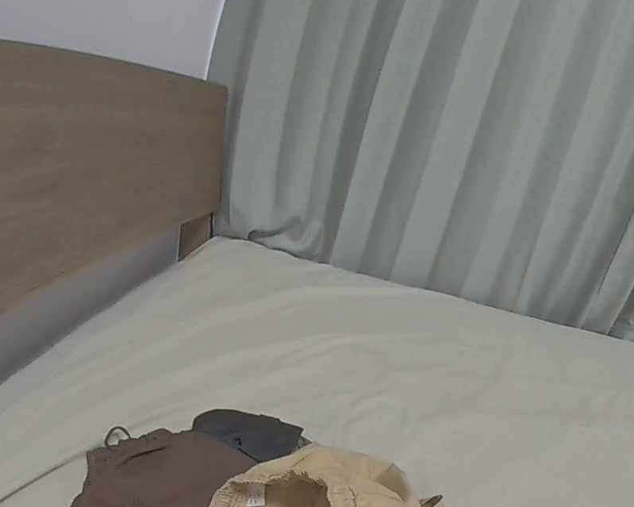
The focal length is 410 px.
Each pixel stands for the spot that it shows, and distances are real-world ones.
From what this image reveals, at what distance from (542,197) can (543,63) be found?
1.435ft

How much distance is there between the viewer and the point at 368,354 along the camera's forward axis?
0.880m

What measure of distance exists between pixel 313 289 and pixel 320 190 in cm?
37.1

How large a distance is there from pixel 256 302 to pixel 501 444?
648 mm

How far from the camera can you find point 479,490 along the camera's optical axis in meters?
0.521

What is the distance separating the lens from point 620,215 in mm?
1168

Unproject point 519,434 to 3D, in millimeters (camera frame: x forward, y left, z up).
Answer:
(658, -363, -341)

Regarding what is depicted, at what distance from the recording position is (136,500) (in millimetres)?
415

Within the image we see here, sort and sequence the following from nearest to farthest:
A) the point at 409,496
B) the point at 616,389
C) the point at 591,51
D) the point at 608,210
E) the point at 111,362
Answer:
the point at 409,496 → the point at 111,362 → the point at 616,389 → the point at 591,51 → the point at 608,210

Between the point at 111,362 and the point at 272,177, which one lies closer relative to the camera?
the point at 111,362

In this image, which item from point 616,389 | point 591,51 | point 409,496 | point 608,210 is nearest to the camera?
point 409,496

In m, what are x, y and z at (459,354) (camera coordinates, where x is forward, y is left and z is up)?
(0.948, -0.340, -0.246)

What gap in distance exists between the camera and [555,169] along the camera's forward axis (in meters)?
1.183

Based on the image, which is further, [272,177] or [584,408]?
[272,177]

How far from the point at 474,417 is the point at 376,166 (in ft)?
2.850

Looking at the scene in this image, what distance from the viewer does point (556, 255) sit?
1285mm

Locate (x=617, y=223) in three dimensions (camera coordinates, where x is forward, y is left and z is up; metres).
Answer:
(1.176, -1.016, 0.142)

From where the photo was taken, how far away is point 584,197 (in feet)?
3.935

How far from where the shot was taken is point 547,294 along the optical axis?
4.363ft

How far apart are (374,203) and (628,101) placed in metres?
0.922

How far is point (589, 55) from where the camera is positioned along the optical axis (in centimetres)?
106.7

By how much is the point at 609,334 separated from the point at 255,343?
130.4 centimetres

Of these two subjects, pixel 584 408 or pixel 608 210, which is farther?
pixel 608 210
